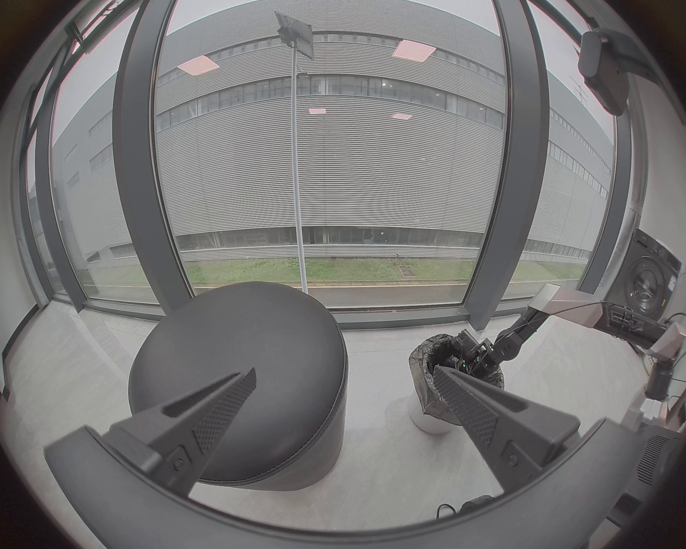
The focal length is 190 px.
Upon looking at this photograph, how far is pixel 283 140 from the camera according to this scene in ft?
1.760

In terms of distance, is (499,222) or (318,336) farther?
(499,222)

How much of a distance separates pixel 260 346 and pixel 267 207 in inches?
22.72

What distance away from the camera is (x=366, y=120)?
519 mm

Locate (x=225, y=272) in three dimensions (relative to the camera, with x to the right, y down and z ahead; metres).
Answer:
(-0.529, -0.010, 0.766)

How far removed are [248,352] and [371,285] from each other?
0.676 meters

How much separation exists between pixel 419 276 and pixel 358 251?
313mm

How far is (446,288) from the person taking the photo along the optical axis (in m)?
0.864

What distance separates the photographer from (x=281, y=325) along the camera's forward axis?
0.802ft

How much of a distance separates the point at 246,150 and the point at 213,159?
5.38 inches

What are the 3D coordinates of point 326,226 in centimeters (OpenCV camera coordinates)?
(-6.2, -18.1, 69.7)

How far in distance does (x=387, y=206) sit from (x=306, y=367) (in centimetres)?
62.8

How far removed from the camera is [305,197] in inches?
25.37

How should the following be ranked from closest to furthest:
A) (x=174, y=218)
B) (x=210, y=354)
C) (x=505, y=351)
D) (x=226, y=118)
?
(x=210, y=354), (x=505, y=351), (x=226, y=118), (x=174, y=218)

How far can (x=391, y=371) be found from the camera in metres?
0.650

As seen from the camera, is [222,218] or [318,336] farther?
[222,218]

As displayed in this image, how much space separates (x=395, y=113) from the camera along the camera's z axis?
0.506m

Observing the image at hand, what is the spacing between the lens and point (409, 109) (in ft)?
1.630

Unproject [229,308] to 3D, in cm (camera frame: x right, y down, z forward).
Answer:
(-17.7, 5.2, 26.4)

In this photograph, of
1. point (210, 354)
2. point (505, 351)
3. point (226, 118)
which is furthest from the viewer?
point (226, 118)

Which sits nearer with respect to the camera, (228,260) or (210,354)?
(210,354)

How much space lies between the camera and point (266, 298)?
292 millimetres

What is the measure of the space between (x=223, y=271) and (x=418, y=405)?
2.974 feet
